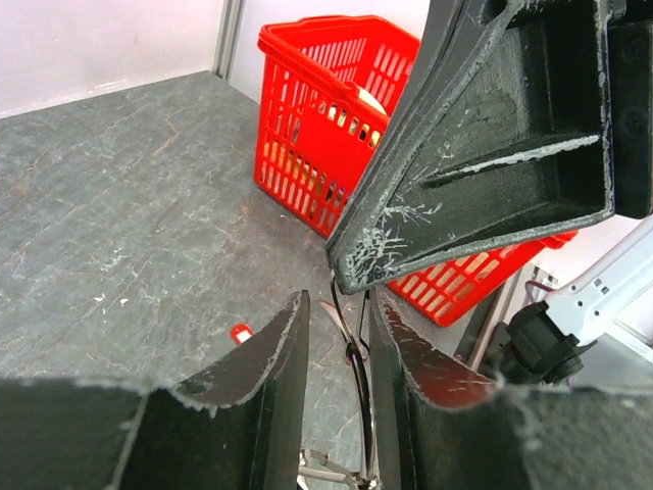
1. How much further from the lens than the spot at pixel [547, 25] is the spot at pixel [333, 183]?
Estimated 49.6 cm.
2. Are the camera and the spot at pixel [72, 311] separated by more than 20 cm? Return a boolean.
True
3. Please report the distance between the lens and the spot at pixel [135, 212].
The spot at pixel [135, 212] sits about 59.6 cm away.
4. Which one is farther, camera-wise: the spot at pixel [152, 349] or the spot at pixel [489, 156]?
I think the spot at pixel [152, 349].
